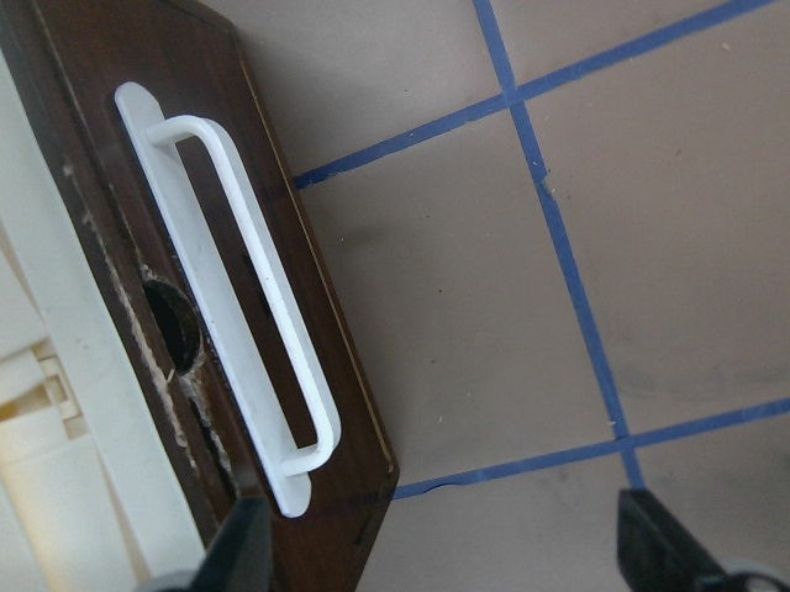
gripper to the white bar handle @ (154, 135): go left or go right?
Confirmed: left.
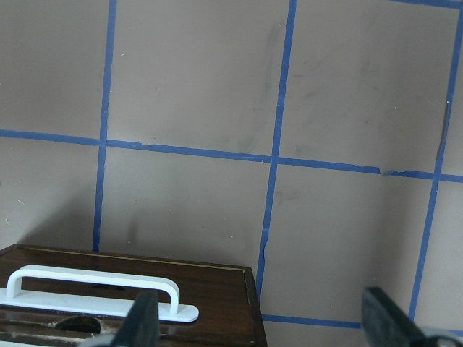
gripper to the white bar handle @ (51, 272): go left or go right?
Confirmed: left.
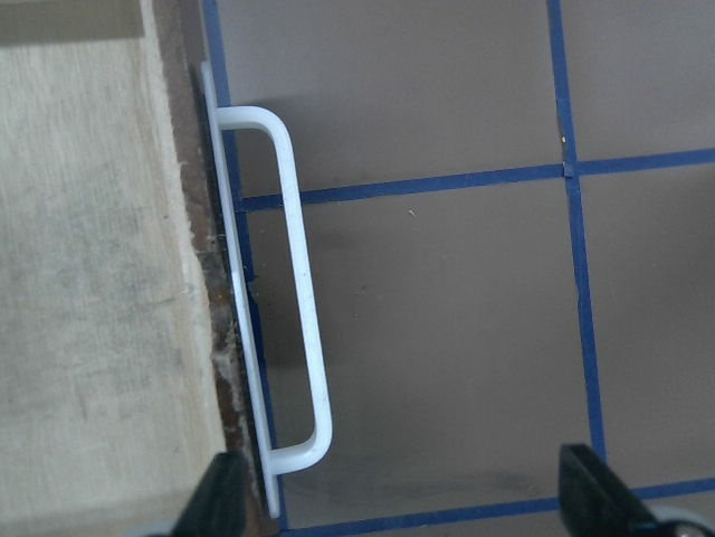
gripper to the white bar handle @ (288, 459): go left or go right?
Confirmed: left.
